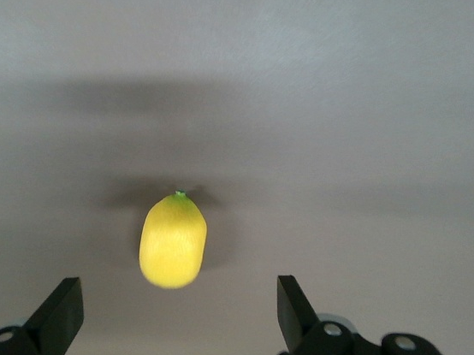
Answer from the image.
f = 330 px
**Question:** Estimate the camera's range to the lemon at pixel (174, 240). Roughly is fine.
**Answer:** 27 cm

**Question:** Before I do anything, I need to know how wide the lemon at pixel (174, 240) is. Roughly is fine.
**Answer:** 6 cm

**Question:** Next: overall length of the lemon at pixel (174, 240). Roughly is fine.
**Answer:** 9 cm

